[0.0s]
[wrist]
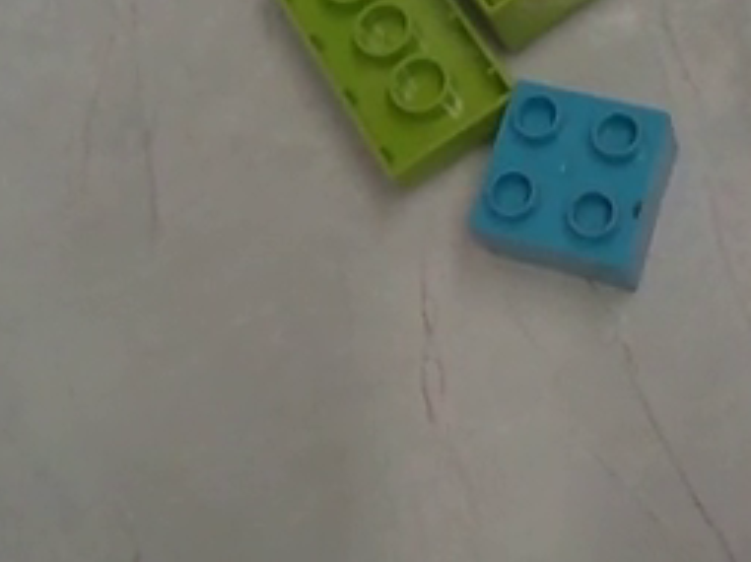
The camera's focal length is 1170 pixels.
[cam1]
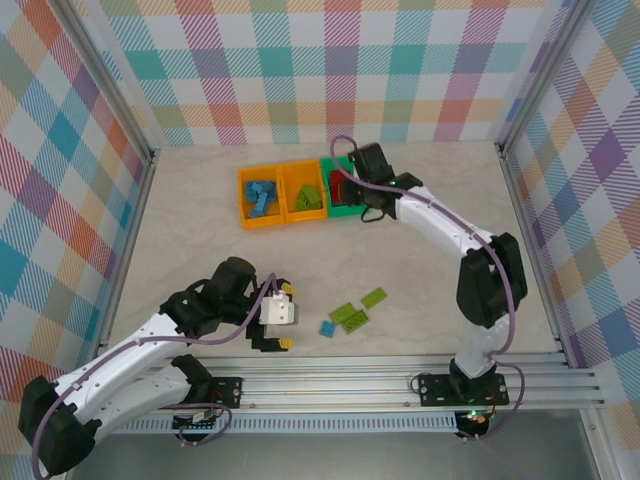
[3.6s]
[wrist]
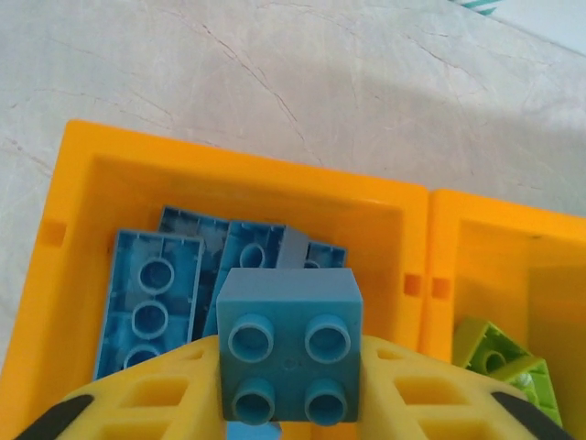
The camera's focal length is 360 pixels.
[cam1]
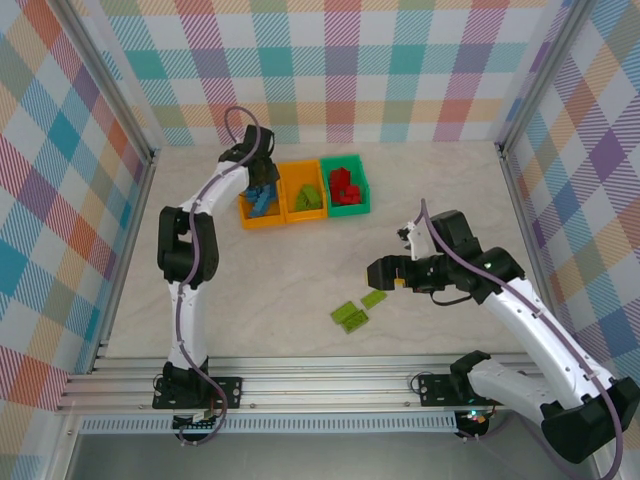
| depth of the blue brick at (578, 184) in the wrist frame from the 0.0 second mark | 0.22 m |
